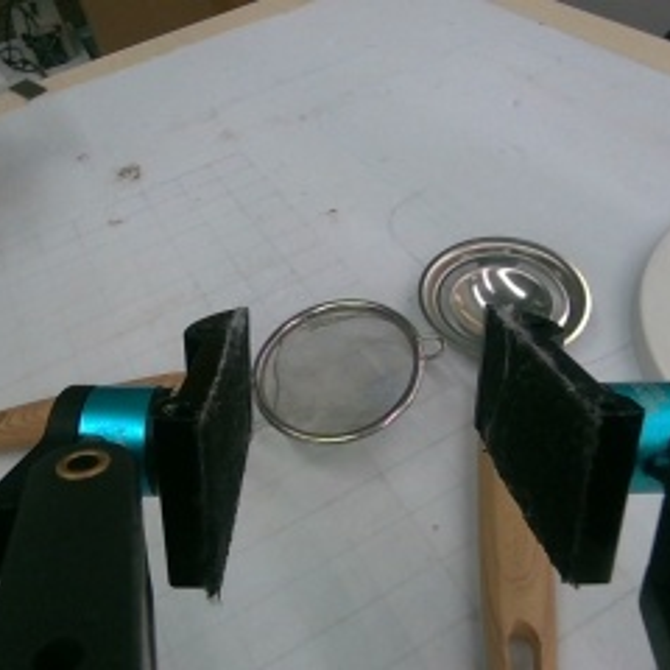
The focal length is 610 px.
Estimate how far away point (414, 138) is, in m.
0.385
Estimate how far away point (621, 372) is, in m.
0.244
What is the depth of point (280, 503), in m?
0.230
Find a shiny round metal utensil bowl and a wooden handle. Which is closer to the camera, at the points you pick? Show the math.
Shiny round metal utensil bowl: at (495, 272), depth ≈ 27.5 cm
Wooden handle: at (515, 565), depth ≈ 18.4 cm
Compare the depths: 18.4 < 27.5
Closer to the camera: wooden handle
